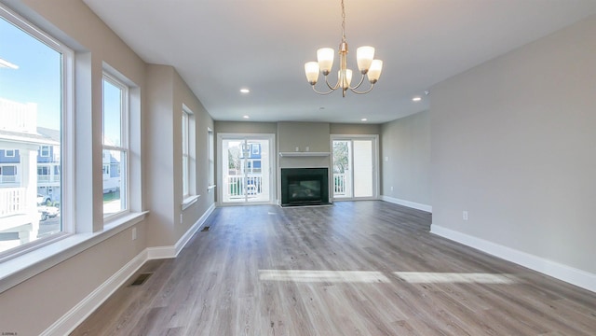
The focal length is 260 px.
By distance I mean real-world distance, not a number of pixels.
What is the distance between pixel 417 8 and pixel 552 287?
2.81 m

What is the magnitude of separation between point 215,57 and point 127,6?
3.45ft

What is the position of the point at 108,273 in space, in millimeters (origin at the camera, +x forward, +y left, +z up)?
(2342, 1722, -960)

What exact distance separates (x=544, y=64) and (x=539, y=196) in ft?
4.55

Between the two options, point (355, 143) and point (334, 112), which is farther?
point (355, 143)

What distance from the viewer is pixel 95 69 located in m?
2.20

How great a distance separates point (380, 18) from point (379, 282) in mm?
2446

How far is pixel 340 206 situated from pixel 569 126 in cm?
498

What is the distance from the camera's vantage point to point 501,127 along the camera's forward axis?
3.16 m

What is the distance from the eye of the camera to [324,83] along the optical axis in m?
4.11

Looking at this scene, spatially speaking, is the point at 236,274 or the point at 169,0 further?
the point at 236,274

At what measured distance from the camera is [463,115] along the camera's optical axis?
3.68 metres

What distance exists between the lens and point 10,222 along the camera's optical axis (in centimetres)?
158

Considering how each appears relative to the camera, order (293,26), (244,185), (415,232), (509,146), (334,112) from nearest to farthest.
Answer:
1. (293,26)
2. (509,146)
3. (415,232)
4. (334,112)
5. (244,185)

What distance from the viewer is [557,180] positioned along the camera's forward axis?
2.62m

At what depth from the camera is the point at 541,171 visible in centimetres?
276

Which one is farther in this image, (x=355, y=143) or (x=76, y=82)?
(x=355, y=143)

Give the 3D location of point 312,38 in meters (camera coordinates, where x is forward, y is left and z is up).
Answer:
(2.60, -0.15, 1.30)

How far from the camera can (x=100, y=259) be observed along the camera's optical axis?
87.6 inches

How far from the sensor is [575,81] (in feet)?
8.09

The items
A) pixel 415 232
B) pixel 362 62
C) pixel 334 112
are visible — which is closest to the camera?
pixel 362 62

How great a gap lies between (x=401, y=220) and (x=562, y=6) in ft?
12.9

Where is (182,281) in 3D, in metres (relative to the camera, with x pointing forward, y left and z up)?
(2.59, 1.16, -1.14)
